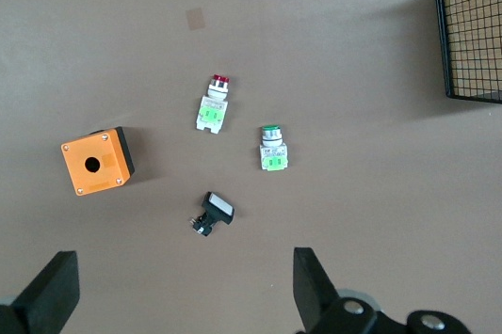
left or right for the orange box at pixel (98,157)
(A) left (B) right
A
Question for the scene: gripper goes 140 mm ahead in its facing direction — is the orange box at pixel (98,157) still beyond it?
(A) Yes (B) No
A
